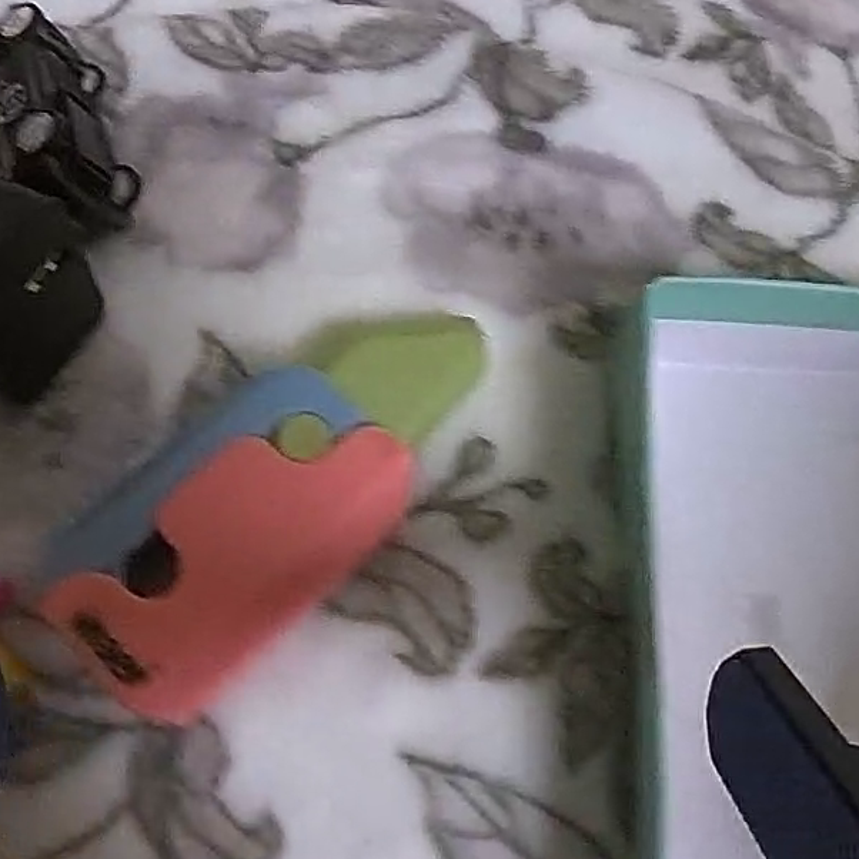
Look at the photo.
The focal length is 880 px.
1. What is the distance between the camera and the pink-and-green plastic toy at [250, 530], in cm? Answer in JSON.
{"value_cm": 15.1}
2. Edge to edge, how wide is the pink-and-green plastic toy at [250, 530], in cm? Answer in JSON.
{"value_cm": 4.1}
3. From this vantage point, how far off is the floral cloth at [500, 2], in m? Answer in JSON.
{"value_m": 0.235}
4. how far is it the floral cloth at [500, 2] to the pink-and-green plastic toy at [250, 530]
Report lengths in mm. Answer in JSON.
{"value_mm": 174}
